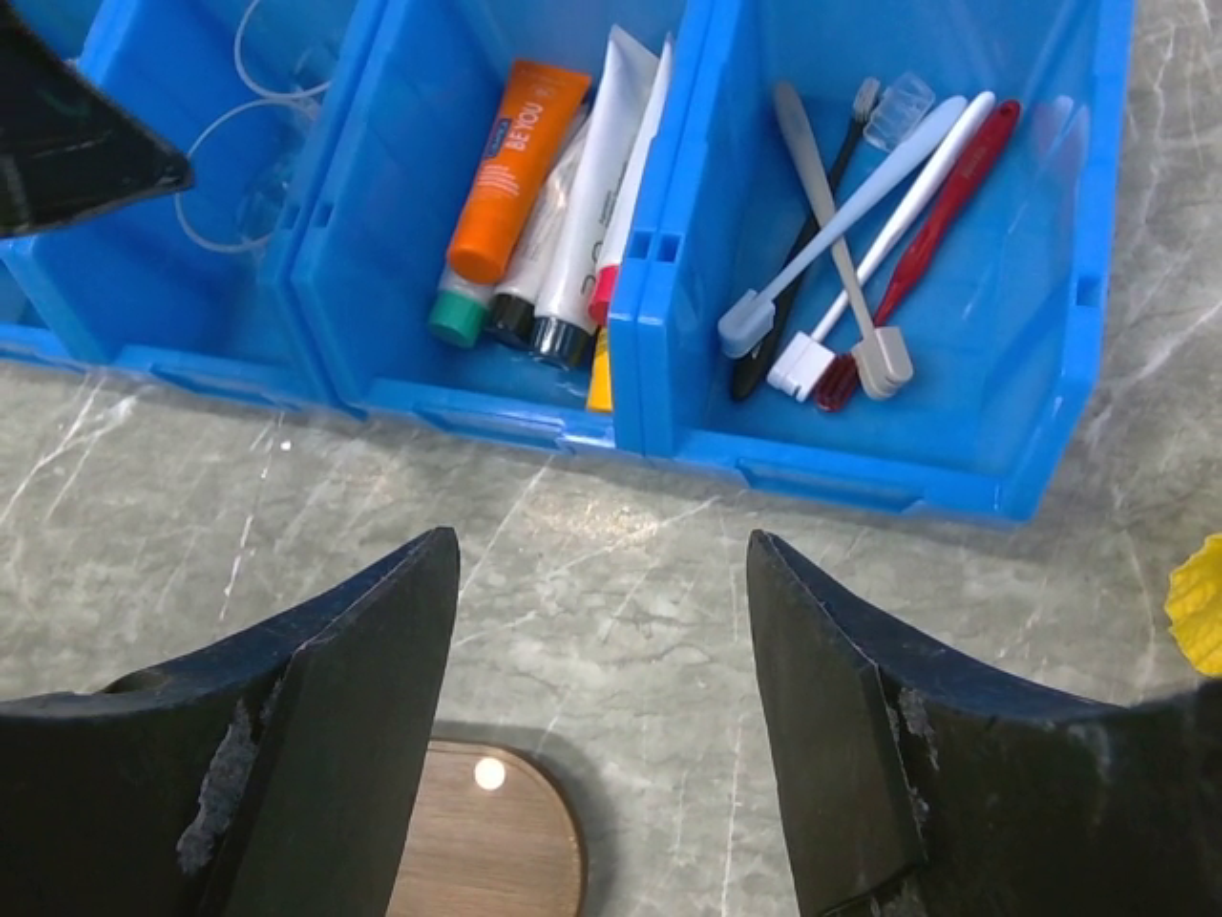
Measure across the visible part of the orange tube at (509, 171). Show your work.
Real span ~ 3.2 cm
Opposite edges: (481, 161), (541, 182)
Apparent span = sqrt((541 - 481)**2 + (182 - 161)**2) = 64 px
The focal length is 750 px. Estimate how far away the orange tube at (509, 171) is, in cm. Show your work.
Depth = focal length * real span / apparent span = 750 * 3.2 / 64 = 37.5 cm
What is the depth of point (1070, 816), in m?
0.046
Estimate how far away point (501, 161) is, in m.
0.381
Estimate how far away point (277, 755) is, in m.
0.075
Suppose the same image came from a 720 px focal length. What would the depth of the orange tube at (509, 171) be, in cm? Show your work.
Depth = focal length * real span / apparent span = 720 * 3.2 / 64 = 36.0 cm
